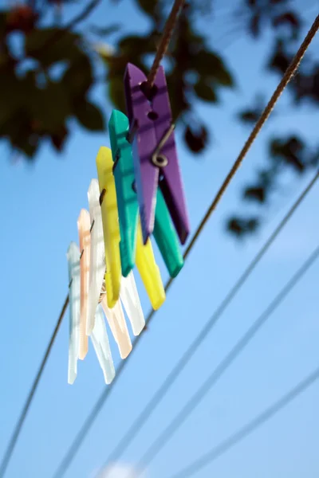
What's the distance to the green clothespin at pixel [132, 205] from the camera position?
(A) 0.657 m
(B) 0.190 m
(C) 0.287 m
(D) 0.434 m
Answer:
(D)
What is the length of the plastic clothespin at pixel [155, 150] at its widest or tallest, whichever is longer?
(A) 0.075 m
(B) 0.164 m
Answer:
(A)
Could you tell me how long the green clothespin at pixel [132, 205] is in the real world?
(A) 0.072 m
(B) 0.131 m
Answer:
(A)
